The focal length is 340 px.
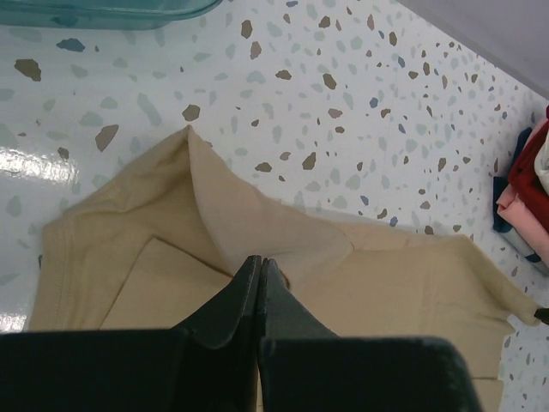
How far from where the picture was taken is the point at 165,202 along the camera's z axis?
31.2cm

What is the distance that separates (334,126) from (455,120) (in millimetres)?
231

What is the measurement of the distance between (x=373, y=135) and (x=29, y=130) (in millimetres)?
364

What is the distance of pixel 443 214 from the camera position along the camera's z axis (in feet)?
1.611

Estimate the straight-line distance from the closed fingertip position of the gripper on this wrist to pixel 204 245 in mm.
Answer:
191

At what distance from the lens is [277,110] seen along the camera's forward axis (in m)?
0.368

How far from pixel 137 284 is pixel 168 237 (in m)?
0.050

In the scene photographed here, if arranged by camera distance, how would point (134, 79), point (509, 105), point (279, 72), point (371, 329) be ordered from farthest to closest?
point (509, 105) → point (371, 329) → point (279, 72) → point (134, 79)

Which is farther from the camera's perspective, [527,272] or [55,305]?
[527,272]

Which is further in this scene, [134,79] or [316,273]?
[316,273]

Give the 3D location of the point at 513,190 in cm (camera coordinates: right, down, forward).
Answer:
(36.6, -2.8, 51.9)

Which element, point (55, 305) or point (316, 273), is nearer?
point (55, 305)

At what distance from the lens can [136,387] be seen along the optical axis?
30mm

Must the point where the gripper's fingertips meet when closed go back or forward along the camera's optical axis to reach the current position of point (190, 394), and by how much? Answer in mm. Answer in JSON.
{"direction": "back", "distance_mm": 109}

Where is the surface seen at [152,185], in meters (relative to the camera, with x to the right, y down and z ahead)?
(-0.116, -0.021, 0.303)

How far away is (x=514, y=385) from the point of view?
56.8 centimetres

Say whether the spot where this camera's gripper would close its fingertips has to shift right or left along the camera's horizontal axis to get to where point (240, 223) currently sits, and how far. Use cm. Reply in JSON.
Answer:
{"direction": "left", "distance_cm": 3.1}

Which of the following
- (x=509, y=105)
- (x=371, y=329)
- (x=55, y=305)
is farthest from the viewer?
(x=509, y=105)

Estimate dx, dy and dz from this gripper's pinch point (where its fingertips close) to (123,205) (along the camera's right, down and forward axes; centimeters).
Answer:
(-13.1, -2.7, 14.7)

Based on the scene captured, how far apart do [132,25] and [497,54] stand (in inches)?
22.59

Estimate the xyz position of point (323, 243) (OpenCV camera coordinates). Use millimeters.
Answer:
(51, 40, 389)

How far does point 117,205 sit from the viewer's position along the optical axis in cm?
29.3

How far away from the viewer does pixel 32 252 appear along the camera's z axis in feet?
0.870

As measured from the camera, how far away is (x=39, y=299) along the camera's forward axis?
26.7cm

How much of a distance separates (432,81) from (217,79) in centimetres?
32.7

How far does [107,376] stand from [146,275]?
29.6 centimetres

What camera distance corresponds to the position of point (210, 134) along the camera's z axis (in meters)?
0.334
